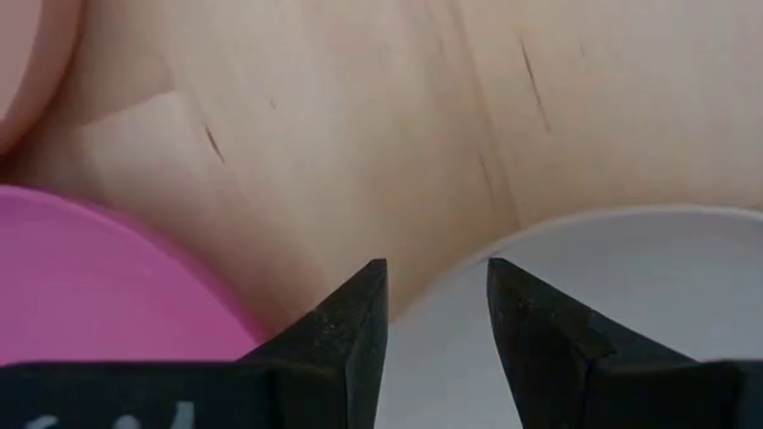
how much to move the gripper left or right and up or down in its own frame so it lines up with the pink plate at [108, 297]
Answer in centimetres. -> left: 11.9 centimetres / down: 2.9 centimetres
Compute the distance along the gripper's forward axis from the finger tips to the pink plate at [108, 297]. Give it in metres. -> 0.031 metres
